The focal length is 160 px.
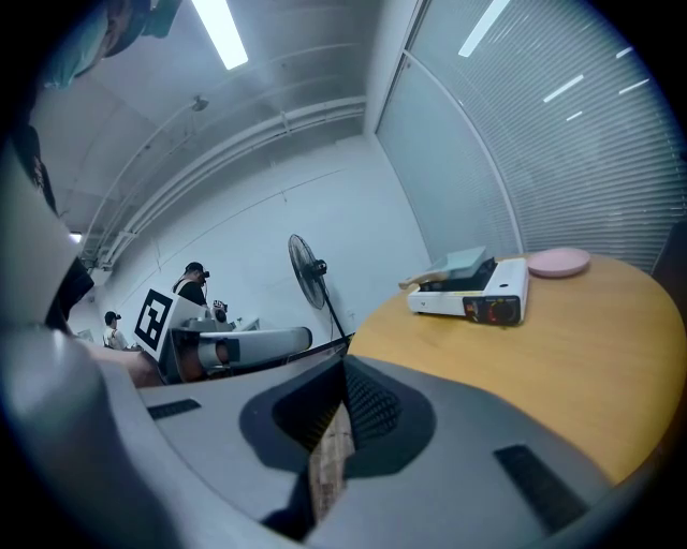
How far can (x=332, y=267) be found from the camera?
195.0 cm

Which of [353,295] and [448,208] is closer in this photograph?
[448,208]

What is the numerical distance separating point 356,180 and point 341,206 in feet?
1.366

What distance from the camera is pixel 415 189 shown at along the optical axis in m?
1.552

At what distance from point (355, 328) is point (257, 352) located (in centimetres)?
199.3

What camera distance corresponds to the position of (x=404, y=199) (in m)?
1.846

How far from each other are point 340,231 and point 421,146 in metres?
1.244

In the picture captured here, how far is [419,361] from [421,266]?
1.812 m

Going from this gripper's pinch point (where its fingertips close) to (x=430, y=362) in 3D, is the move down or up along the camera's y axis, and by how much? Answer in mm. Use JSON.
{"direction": "down", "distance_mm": 144}

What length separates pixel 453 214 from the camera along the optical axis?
1.201 m

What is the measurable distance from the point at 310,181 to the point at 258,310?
1824 millimetres

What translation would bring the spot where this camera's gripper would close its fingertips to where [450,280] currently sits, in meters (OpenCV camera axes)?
(0.342, -0.032, 0.356)

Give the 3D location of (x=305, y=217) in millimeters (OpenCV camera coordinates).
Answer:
(-494, -711, 1939)

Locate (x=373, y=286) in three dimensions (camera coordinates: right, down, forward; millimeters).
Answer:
(346, 161, 1964)

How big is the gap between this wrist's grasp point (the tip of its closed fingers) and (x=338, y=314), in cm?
192.5

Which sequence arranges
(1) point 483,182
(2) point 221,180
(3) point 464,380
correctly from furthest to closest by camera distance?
(2) point 221,180 → (1) point 483,182 → (3) point 464,380

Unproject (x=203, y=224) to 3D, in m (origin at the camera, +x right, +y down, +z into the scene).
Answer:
(-2.069, -0.720, 1.877)

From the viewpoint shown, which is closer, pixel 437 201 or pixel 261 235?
pixel 437 201

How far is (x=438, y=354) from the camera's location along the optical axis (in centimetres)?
32.0

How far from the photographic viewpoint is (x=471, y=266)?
36.2cm

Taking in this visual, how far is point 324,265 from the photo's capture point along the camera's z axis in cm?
160.6

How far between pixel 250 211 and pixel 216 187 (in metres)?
0.784

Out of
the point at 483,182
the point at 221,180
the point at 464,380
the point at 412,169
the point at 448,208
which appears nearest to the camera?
the point at 464,380

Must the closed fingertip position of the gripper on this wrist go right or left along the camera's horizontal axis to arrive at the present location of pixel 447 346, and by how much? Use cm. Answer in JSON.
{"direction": "right", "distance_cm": 24.9}

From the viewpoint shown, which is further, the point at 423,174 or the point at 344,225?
the point at 344,225

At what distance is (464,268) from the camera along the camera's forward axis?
1.240 ft

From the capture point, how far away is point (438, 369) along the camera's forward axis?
281 mm
